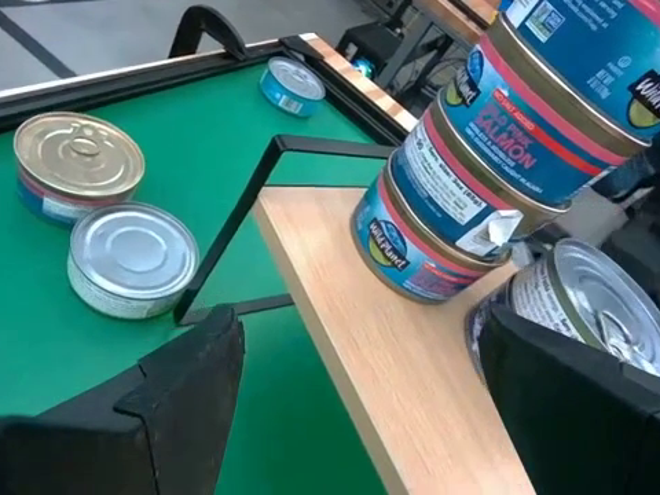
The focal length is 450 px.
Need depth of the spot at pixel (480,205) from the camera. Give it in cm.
20.1 cm
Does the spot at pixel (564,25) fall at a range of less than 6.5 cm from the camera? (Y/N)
N
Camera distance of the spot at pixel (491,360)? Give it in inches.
3.9 in
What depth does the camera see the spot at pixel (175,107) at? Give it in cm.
48.8 cm
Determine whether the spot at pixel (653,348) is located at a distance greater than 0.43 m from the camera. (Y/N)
N
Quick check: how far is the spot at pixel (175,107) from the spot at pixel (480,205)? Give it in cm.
39.7 cm
